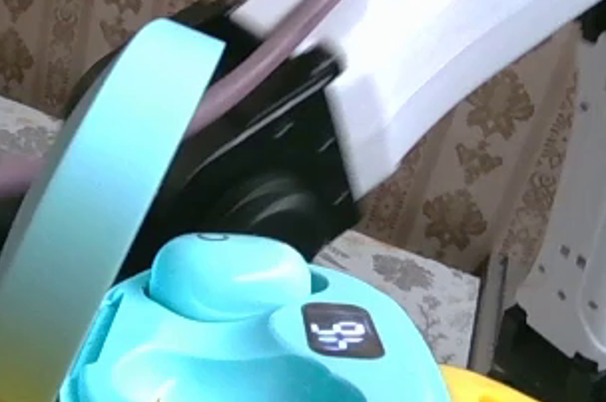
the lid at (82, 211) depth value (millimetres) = 66
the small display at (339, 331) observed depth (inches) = 3.5
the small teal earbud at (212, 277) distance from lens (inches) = 3.6
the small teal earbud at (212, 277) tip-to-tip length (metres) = 0.020
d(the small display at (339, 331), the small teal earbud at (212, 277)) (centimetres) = 1.6
